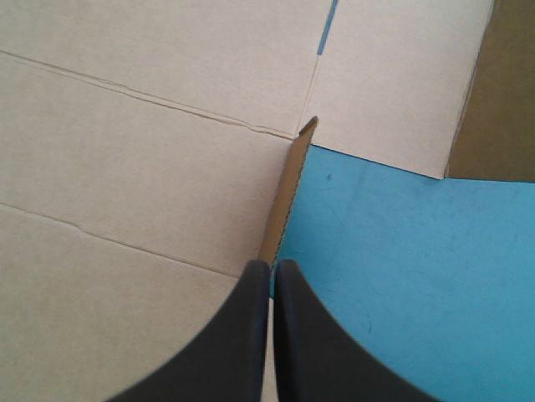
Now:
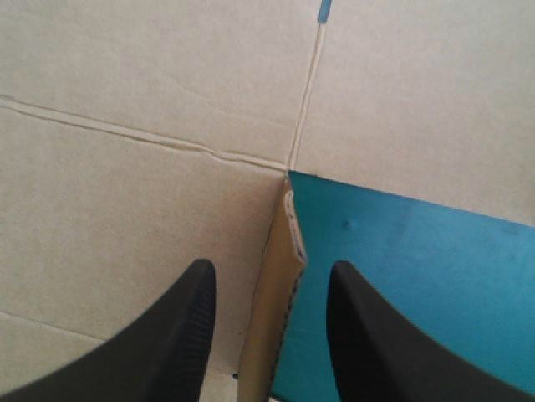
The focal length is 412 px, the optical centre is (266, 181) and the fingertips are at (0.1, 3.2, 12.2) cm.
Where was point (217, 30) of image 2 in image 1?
[258, 55]
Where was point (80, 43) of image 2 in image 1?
[174, 57]
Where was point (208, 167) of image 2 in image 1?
[245, 136]
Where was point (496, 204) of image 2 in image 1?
[418, 165]
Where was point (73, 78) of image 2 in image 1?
[167, 77]
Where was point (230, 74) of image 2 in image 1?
[263, 80]
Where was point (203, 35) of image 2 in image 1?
[249, 58]
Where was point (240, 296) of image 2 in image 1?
[258, 222]
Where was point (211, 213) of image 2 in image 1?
[244, 166]
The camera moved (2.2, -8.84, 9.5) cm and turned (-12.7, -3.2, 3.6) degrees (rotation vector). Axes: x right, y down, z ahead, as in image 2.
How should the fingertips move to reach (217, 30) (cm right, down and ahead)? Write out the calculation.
In image 1: (258, 55)
Lens distortion: small
Corrected for the turn = (258, 55) rotated by (12.7, 3.2, -3.6) degrees = (270, -54)
Disparity in y = -54 - 30 = -84 px
Pixels from centre = -54 - 181 = -235 px
Depth = (focal length * move down - pixels from centre * move ahead) / disparity = (412 * (-8.84) - (-235) * 9.5) / (-84) = (-3642.08 - (-2232.5)) / (-84) = -1409.58 / (-84) = 16.8 cm
Right of the camera = (x - centre x) * depth / focal length = (217 - 266) * 16.8 / 412 = -2.0 cm
Down from the camera = (y - centre y) * depth / focal length = (30 - 181) * 16.8 / 412 = -6.2 cm
From the fingertips = (right, down, depth) - fingertips = (-2.0, -6.2, 16.8) - (0.1, 3.2, 12.2) = (-2.1, -9.4, 4.6) cm
Between the fingers? no
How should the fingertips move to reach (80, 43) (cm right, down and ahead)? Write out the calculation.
In image 1: (174, 57)
Lens distortion: small
Corrected for the turn = (174, 57) rotated by (12.7, 3.2, -3.6) degrees = (179, -43)
Disparity in x = 179 - 80 = 99 px
Pixels from centre = 179 - 266 = -87 px
Depth = (focal length * move right - pixels from centre * move ahead) / disparity = (412 * 2.2 - (-87) * 9.5) / 99 = (906.4 - (-826.5)) / 99 = 1732.9 / 99 = 17.5 cm
Right of the camera = (x - centre x) * depth / focal length = (80 - 266) * 17.5 / 412 = -7.9 cm
Down from the camera = (y - centre y) * depth / focal length = (43 - 181) * 17.5 / 412 = -5.9 cm
From the fingertips = (right, down, depth) - fingertips = (-7.9, -5.9, 17.5) - (0.1, 3.2, 12.2) = (-8.0, -9.1, 5.3) cm
Between the fingers? no
